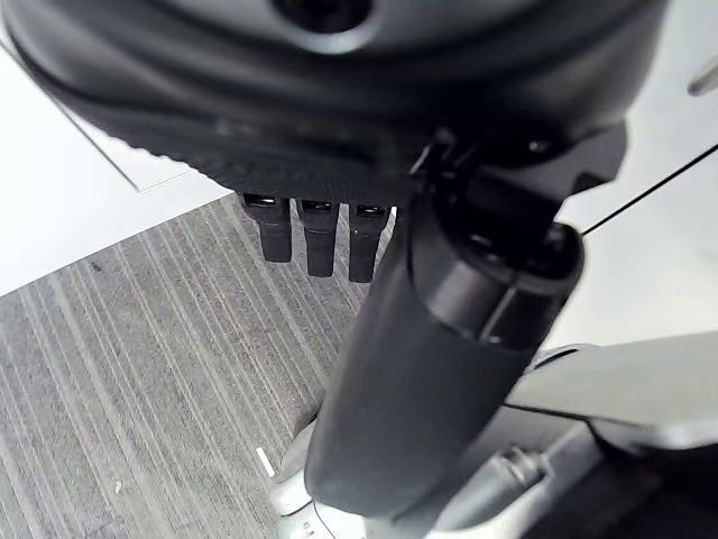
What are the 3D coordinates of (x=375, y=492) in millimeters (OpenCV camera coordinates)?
(0, 49, 80)

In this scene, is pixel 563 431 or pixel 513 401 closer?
pixel 563 431

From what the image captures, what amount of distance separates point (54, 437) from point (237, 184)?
0.679m

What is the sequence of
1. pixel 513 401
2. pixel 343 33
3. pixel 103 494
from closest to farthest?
pixel 343 33
pixel 513 401
pixel 103 494

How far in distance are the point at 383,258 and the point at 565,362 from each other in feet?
0.218

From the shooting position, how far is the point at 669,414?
0.058 metres

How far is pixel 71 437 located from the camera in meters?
0.514

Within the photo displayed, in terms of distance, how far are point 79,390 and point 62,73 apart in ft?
2.201

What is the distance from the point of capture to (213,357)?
0.568 metres

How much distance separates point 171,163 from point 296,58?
0.642m

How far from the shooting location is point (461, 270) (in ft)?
0.164

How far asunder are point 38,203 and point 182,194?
0.193 meters

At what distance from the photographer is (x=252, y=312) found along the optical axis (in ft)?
1.959

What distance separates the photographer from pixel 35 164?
450 millimetres

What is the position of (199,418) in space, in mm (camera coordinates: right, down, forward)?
(-278, 217, 542)

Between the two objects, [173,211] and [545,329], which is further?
[173,211]

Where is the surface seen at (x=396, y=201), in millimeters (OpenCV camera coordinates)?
(5, -17, 73)

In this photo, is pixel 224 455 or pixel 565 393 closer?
pixel 565 393

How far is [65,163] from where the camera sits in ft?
1.547

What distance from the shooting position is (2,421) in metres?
0.505

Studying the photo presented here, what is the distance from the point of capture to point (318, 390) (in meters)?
0.580

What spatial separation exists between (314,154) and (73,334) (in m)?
0.697

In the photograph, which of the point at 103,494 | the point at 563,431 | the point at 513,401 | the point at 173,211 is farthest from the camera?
the point at 173,211
